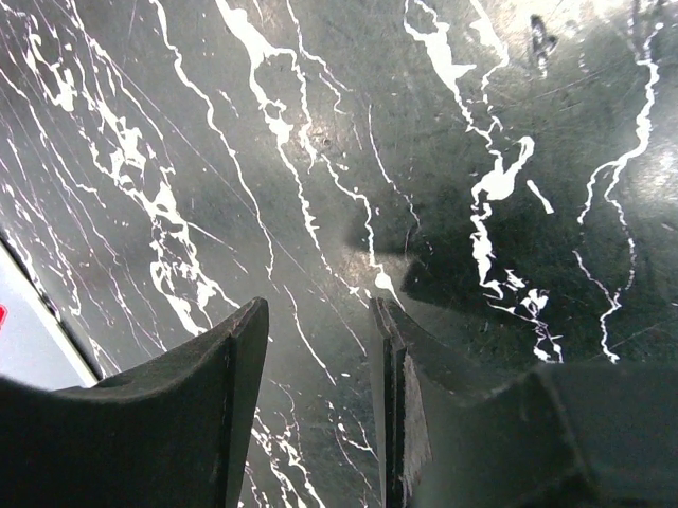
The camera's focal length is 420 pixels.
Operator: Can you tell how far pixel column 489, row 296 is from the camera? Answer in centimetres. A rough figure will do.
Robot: 14 cm
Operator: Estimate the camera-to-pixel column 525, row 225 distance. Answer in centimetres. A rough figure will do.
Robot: 12 cm
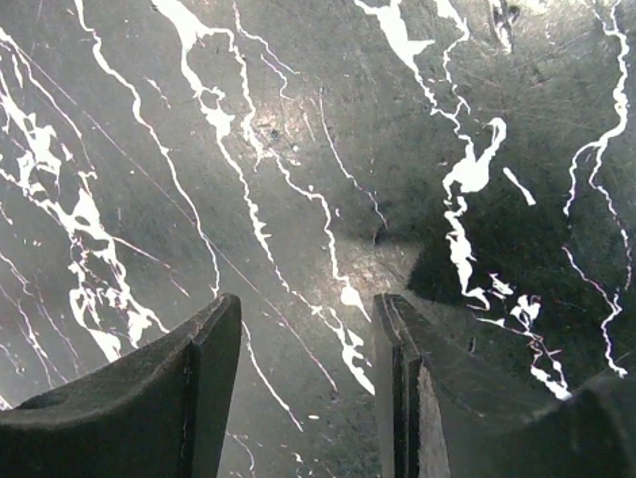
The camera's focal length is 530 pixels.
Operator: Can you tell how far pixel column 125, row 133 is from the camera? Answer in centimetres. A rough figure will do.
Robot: 19 cm
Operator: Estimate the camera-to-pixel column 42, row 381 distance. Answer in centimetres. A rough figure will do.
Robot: 30 cm
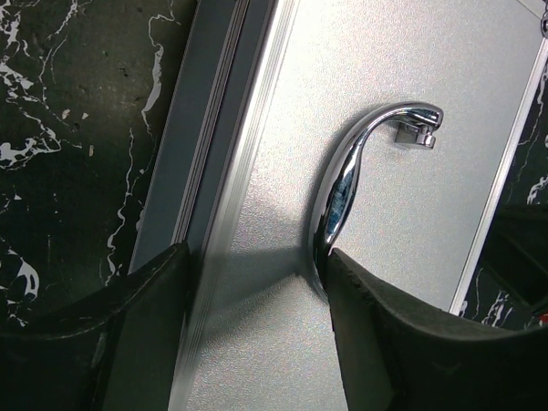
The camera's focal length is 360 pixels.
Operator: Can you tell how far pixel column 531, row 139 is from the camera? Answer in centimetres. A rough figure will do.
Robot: 47 cm
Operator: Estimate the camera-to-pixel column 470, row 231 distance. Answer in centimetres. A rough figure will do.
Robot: 19 cm
